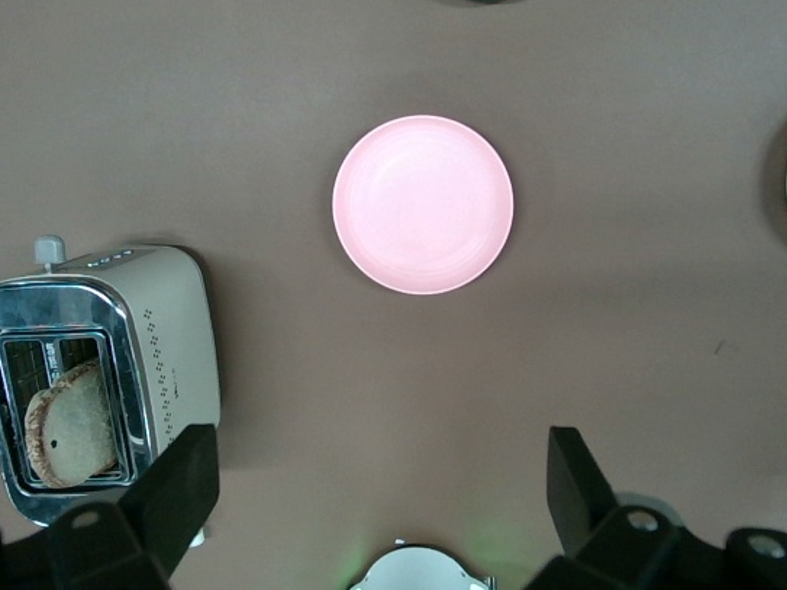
Give your best guess for how wide the pink plate is.
a) 27.8 cm
b) 39.2 cm
c) 19.7 cm
d) 55.4 cm
c
How far is the pink plate from me, looking through this camera?
a) 63.3 cm
b) 41.6 cm
a
